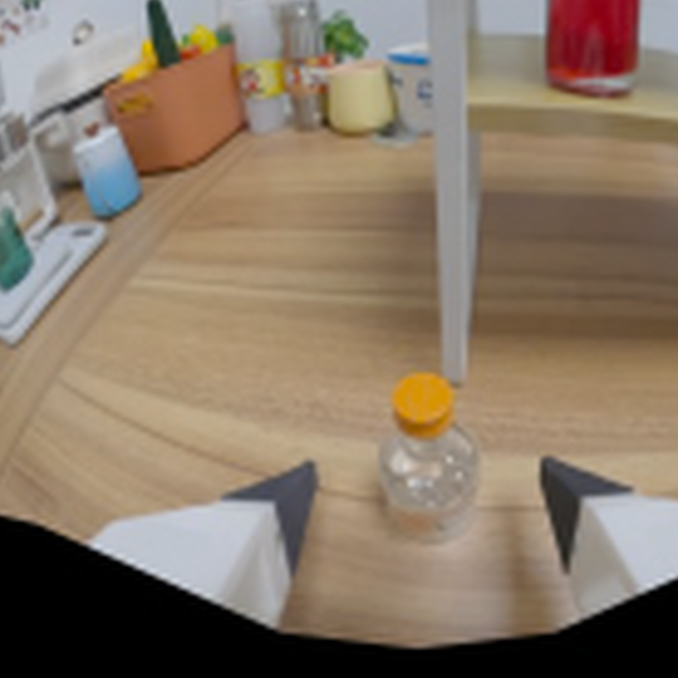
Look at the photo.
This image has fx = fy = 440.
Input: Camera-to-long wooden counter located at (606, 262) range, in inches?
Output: 11.1
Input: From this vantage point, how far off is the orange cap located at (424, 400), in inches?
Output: 4.9
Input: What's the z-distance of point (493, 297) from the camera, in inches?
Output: 11.1
